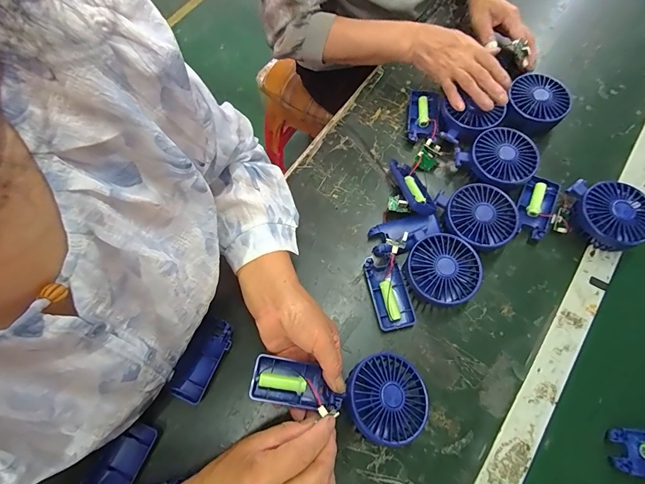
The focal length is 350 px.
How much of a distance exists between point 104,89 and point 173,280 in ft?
0.484

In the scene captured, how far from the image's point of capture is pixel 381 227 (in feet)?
1.506

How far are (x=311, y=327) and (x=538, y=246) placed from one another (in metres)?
0.332

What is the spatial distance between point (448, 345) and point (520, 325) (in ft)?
0.307

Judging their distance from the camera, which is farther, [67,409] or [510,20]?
[510,20]

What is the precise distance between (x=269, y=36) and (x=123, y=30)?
392 mm

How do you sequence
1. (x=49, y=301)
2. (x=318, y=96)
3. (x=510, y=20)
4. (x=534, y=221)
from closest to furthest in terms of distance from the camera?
(x=49, y=301) → (x=534, y=221) → (x=510, y=20) → (x=318, y=96)

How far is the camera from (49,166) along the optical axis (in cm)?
19.9

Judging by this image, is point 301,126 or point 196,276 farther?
point 301,126

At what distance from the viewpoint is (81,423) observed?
259mm

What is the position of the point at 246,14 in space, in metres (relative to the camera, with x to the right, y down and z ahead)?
(-0.429, -1.286, 1.960)

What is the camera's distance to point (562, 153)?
1.688 feet

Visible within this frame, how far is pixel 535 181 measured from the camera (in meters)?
0.484

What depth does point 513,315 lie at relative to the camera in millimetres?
431

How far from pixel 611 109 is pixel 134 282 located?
690 mm

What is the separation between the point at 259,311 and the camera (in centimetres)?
36.4

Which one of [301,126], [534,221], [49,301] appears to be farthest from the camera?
[301,126]

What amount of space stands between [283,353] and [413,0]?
1.900 feet

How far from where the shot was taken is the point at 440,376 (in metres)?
0.408

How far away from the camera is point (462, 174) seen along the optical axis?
501mm

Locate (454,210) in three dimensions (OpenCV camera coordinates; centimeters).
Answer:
(17.1, -4.1, 44.8)

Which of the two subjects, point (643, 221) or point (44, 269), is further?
point (643, 221)

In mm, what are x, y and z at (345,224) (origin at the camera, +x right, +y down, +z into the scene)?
(33, -25, 484)
